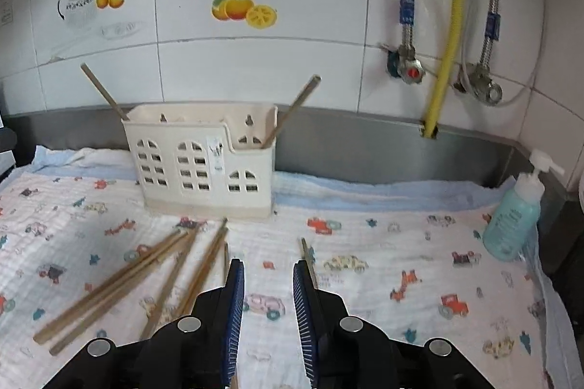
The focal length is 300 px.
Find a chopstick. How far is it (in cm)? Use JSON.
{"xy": [68, 316], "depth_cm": 25.9}
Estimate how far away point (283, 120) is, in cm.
29.6
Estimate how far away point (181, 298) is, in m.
0.292
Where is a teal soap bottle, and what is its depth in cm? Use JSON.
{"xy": [516, 215], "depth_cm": 28.7}
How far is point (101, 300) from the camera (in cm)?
28.2
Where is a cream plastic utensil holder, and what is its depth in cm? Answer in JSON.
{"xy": [200, 159], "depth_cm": 34.8}
